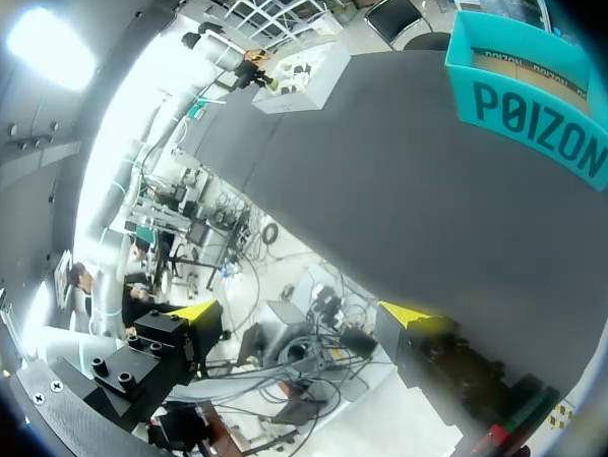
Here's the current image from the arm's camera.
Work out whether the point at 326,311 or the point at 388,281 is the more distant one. The point at 326,311.
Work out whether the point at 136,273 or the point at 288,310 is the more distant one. The point at 136,273.
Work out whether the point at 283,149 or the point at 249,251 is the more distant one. The point at 249,251.
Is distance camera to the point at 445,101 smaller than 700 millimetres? Yep.
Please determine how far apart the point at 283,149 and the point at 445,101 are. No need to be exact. Approx. 554 millimetres.
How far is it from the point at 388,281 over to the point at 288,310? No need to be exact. Approx. 981 millimetres.
